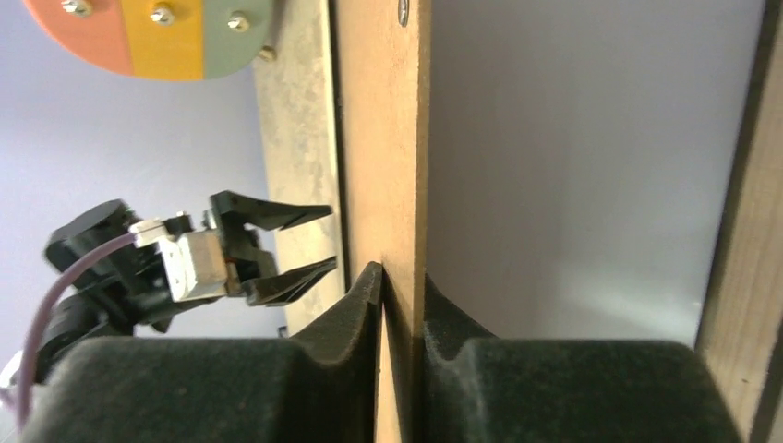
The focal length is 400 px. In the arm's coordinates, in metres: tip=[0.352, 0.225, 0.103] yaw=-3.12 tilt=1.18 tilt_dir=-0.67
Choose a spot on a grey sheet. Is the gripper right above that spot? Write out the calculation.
Grey sheet: at (572, 184)
Going straight down, the gripper lands at: (558, 237)
Gap right in the image ~ 0.005 m
Gap up in the image ~ 0.026 m
Image right, in the arm's axes = (cos(yaw), sin(yaw)) = (cos(-3.12), sin(-3.12)) = (-1.000, -0.022)
Image up, in the arm's axes = (-sin(yaw), cos(yaw)) = (0.022, -1.000)
Move = gap right * image right + gap up * image up = 0.005 * (-1.000, -0.022) + 0.026 * (0.022, -1.000) = (-0.004, -0.026) m
Goal = tip + move = (0.352, 0.225) + (-0.004, -0.026) = (0.348, 0.199) m
Distance to move = sqrt((-0.004)**2 + (-0.026)**2) = 0.026 m
Lined up (within 0.02 m)? 0.026 >= 0.02, so no
